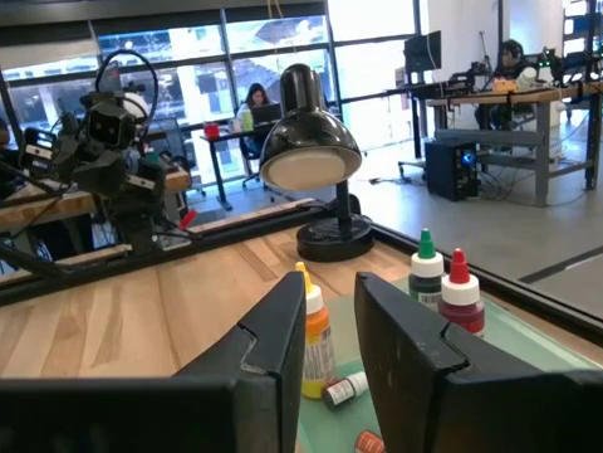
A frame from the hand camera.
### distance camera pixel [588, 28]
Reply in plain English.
Pixel [588, 28] sits about 3.74 metres away.

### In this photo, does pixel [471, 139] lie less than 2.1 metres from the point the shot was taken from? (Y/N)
N

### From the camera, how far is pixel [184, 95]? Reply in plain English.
I'd estimate 3.96 metres.

